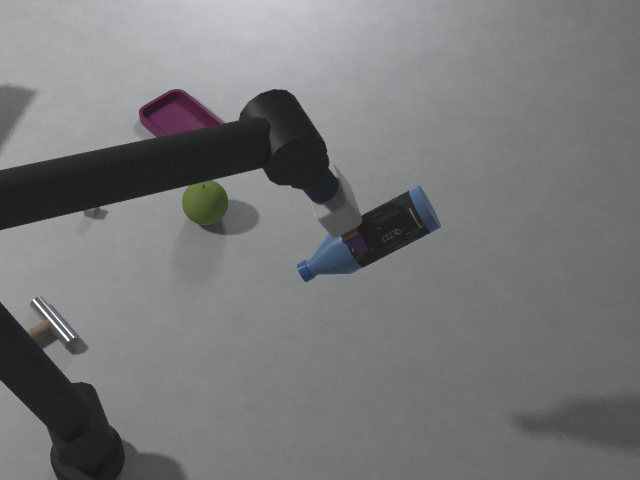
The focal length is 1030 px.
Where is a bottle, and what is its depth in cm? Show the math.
Location: (376, 235)
Edges: (300, 273), (431, 205)
Size in the image = sqrt((431 - 300)**2 + (273 - 205)**2) = 148 px
Real size ~ 21.4 cm
Depth = focal length * real size / size in the image = 1030 * 21.4 / 148 = 148.9 cm
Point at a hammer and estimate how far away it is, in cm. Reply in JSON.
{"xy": [51, 325], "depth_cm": 171.6}
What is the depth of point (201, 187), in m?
1.845
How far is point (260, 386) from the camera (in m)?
1.679
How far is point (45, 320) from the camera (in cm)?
172.1
